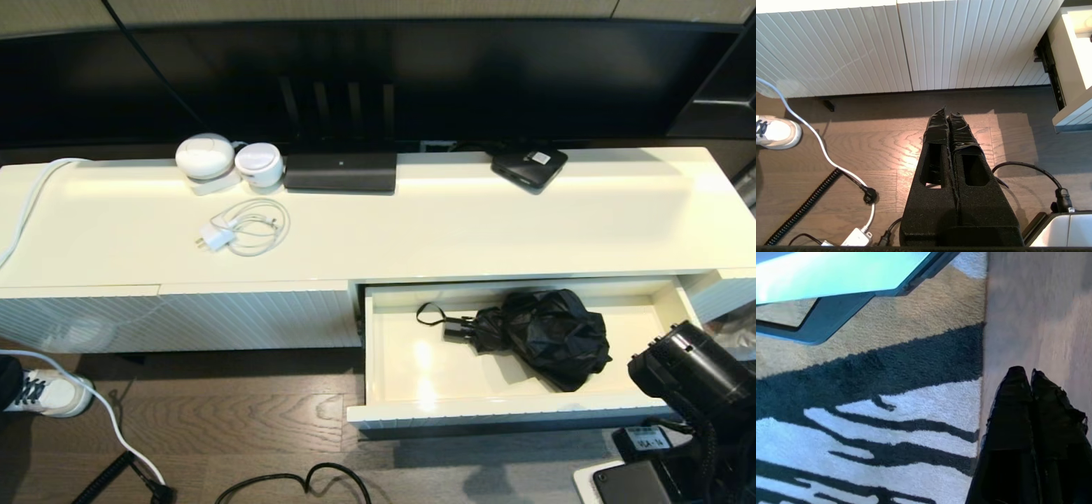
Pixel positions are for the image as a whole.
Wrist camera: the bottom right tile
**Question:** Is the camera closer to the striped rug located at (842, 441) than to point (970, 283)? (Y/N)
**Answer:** N.

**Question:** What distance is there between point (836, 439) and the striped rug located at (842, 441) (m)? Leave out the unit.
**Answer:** 0.014

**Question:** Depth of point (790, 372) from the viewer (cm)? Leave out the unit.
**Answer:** 79.1

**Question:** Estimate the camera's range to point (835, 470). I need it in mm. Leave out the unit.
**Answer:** 839

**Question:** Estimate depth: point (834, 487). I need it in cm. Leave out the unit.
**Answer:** 85.8

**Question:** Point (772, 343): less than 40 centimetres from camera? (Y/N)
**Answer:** N.

